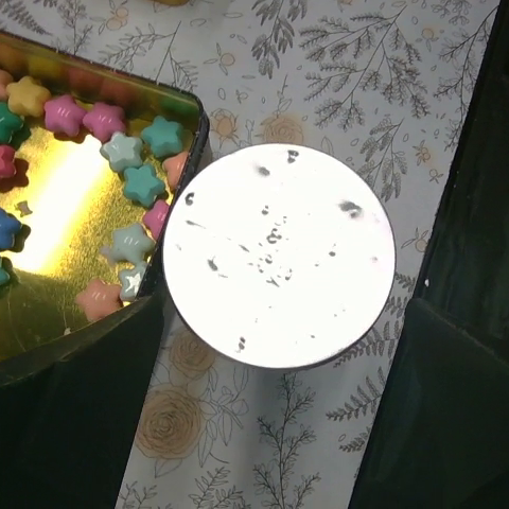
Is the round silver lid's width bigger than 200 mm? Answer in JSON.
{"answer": false}

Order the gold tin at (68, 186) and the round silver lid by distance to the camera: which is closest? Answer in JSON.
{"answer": "round silver lid"}

